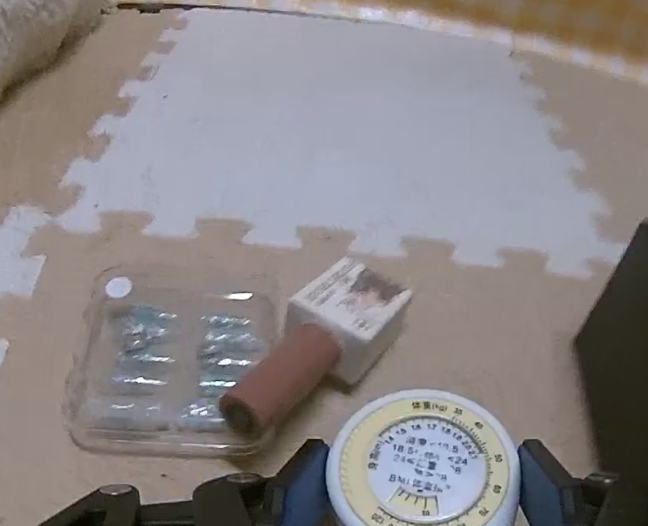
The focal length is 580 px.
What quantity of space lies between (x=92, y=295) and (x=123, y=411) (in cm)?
5.8

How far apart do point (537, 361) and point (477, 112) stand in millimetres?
208

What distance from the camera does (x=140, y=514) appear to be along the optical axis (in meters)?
0.092

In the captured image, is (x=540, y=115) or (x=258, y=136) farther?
(x=540, y=115)

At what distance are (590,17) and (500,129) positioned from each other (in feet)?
0.665

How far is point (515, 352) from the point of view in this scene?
0.724ft

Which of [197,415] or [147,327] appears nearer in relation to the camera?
[197,415]

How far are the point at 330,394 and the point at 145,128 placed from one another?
7.80 inches

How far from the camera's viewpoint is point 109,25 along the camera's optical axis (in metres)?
0.427

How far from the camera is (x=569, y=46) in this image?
0.476m

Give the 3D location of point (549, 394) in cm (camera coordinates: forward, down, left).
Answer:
(20.7, 5.0, -8.6)

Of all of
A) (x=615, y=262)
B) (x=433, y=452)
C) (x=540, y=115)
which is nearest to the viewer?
(x=433, y=452)

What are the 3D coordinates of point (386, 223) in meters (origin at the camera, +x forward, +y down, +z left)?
(0.272, -0.018, -0.029)

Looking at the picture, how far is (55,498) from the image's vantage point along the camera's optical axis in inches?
6.27

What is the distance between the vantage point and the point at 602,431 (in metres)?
0.181

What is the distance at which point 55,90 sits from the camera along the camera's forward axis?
0.342 meters

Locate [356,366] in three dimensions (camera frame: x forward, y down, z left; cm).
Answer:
(18.7, 3.4, -1.0)

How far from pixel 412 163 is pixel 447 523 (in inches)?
8.78

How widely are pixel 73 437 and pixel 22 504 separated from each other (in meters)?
0.030

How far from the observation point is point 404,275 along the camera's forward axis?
0.812ft

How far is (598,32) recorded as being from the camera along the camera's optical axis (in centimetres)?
45.9

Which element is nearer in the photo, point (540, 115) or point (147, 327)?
point (147, 327)

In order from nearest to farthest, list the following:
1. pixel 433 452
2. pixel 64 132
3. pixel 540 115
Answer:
pixel 433 452
pixel 64 132
pixel 540 115
